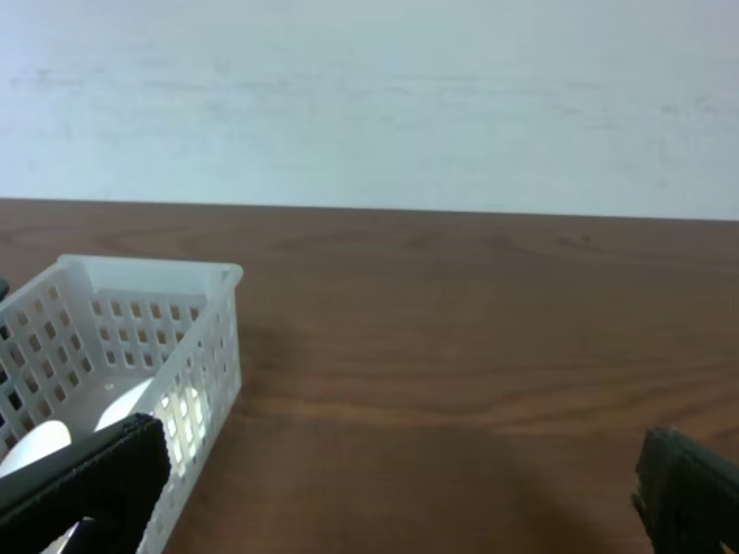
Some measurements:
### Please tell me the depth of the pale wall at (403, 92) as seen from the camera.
54.7 cm

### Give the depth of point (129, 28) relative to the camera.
53.3 cm

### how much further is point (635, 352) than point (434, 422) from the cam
5.5 cm

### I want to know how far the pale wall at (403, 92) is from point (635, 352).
35.1 cm

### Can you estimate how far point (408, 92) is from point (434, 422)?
36.8 cm

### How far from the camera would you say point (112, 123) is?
58.9 cm

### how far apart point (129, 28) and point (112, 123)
10.9 cm

